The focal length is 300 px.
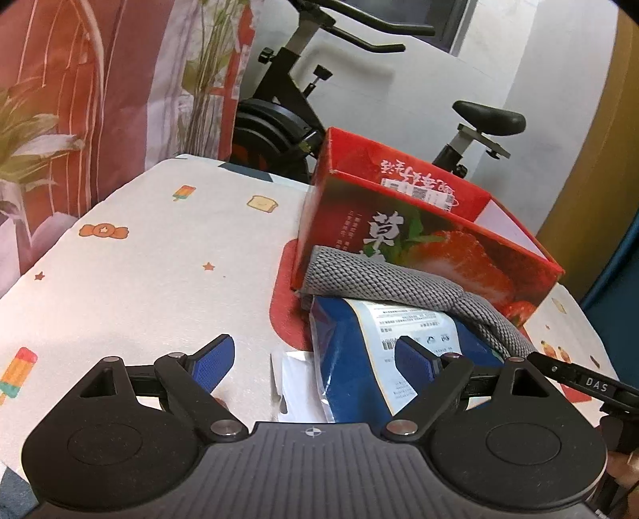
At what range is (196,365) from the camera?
101 millimetres

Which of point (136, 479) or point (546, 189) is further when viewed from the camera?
point (546, 189)

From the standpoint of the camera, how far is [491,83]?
2.853 ft

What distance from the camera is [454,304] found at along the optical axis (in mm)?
243

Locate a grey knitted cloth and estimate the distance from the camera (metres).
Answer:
[399,284], 0.237 metres

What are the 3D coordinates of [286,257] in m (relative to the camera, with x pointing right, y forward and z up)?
(-0.031, 0.341, 0.013)

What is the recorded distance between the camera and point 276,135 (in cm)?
82.7

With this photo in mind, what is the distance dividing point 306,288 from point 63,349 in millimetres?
207

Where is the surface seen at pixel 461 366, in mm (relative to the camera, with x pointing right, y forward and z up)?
(51, 90, -34)

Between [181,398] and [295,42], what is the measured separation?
0.918 metres

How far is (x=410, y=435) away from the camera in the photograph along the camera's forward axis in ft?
0.185

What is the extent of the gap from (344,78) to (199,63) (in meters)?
0.726

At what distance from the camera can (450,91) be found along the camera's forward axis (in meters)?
0.930

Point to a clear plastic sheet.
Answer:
(296,383)

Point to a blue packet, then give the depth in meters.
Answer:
(360,359), 0.196 meters

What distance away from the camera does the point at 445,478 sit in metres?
0.042

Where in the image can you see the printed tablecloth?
(160,260)

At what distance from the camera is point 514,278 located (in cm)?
27.4

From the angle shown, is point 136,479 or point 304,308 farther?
point 304,308

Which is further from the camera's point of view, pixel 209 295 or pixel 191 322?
pixel 209 295

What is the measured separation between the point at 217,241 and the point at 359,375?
221mm

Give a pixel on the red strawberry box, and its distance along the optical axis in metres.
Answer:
(419, 248), 0.261 metres

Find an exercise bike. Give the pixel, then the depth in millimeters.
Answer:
(288, 120), 801 millimeters
